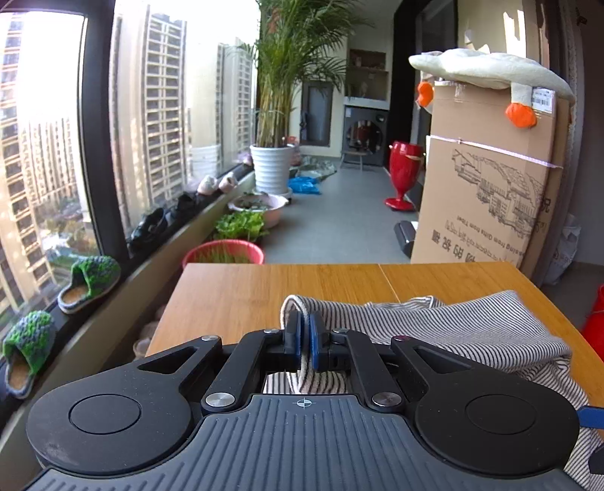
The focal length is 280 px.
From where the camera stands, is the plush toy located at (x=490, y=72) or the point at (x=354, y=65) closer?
the plush toy located at (x=490, y=72)
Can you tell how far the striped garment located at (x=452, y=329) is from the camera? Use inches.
about 8.4 inches
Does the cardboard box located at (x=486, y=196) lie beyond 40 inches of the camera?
no
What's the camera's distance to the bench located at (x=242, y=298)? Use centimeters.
about 31.5 centimeters
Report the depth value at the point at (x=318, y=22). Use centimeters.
about 145.0 centimeters
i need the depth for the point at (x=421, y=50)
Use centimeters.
about 286.5 centimeters
